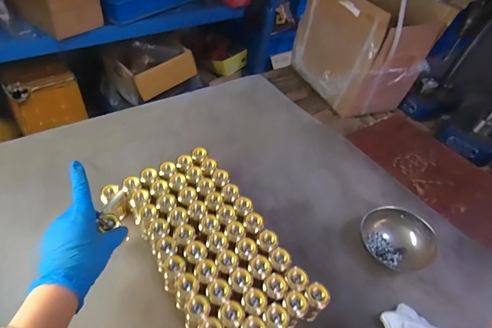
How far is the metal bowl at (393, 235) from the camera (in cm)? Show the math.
Edges: (361, 239), (437, 239)
True size ≈ 12.4 cm
Size in the image = 437 - 361 = 76 px
Focal length ≈ 300 px
Depth = focal length · true size / size in the image = 300 · 12.4 / 76 = 48.9 cm
